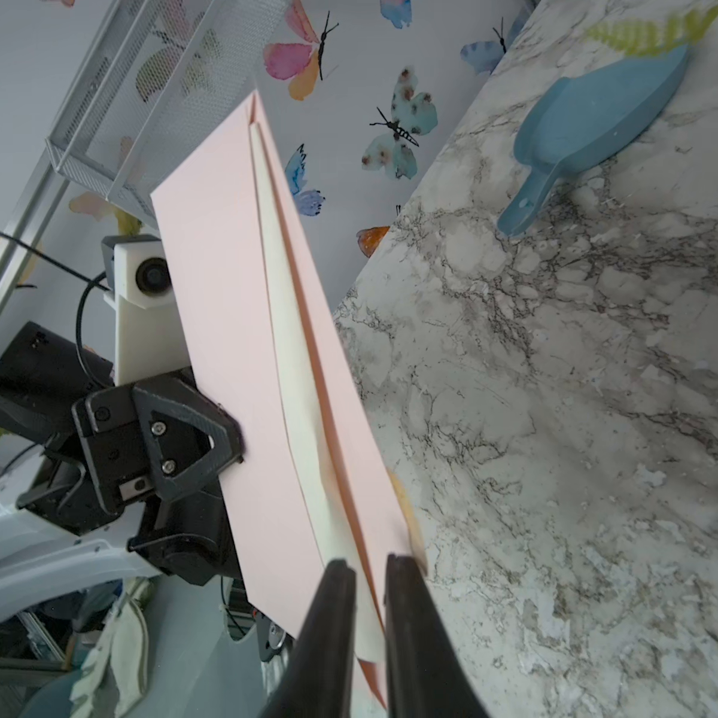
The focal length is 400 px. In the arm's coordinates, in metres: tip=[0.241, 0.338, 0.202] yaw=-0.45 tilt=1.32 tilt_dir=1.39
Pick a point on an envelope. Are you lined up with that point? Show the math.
Envelope: pixel (259, 362)
Where the gripper would land if it went straight down: (655, 674)
Gap right in the image ≈ -0.028 m
Gap up in the image ≈ 0.067 m
Image right, in the arm's axes = (cos(yaw), sin(yaw)) = (cos(-0.45), sin(-0.45)) = (0.900, -0.435)
Image up, in the arm's axes = (-sin(yaw), cos(yaw)) = (0.435, 0.900)
Move = gap right × image right + gap up × image up = -0.028 × (0.900, -0.435) + 0.067 × (0.435, 0.900) = (0.004, 0.072) m
Target = tip + move = (0.241, 0.338) + (0.004, 0.072) = (0.245, 0.410) m
Length of the move = √(0.004² + 0.072²) = 0.072 m
Lined up (within 0.02 m)? 0.072 ≥ 0.02, so no
